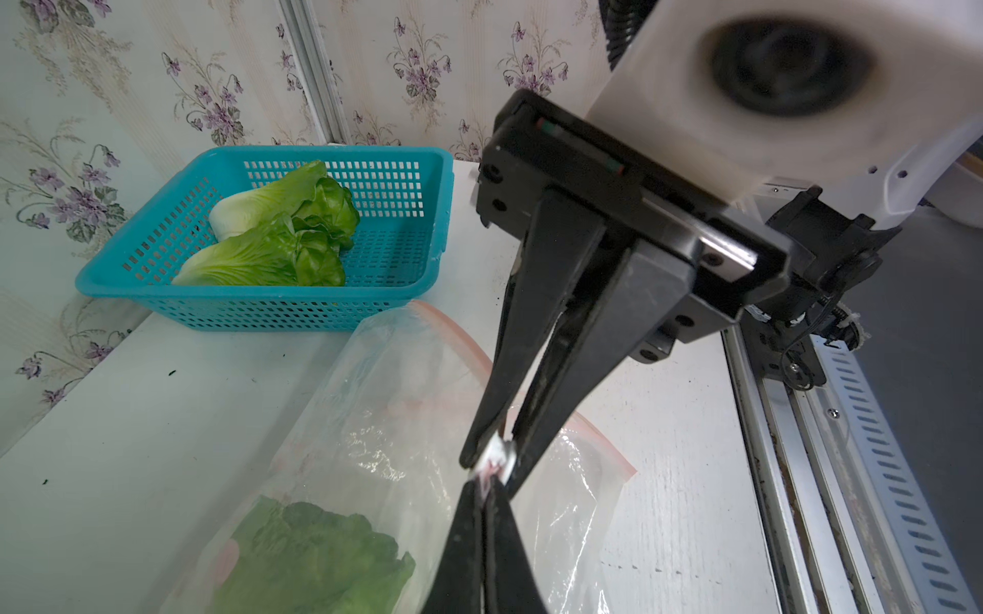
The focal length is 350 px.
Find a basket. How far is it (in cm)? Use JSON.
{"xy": [397, 180], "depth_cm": 50.4}
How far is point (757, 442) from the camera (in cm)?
34.4
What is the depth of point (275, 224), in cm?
35.2
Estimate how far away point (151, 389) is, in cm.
37.7
